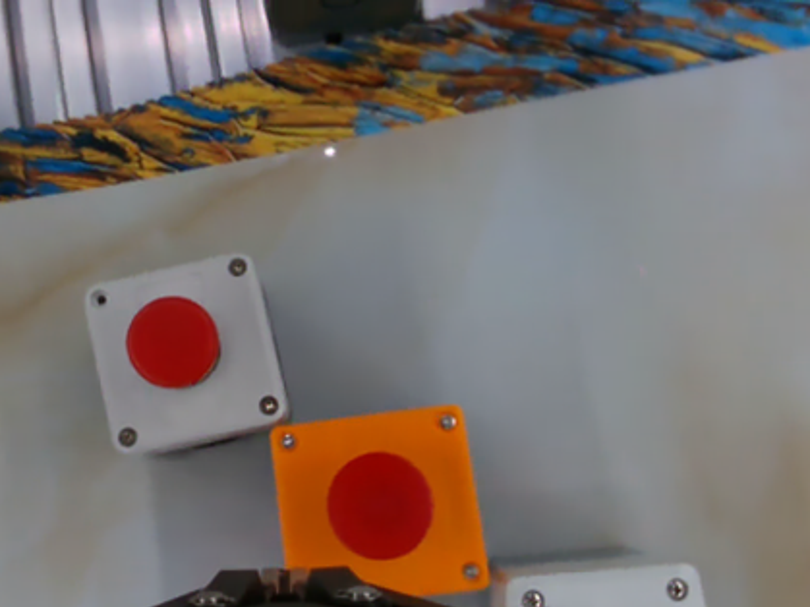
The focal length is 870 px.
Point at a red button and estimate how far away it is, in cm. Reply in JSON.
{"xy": [174, 337], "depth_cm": 32.8}
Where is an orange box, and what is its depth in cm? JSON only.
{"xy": [376, 490], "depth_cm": 32.7}
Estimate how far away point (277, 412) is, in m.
0.35
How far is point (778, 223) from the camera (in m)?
0.41
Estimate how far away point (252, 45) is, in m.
0.44
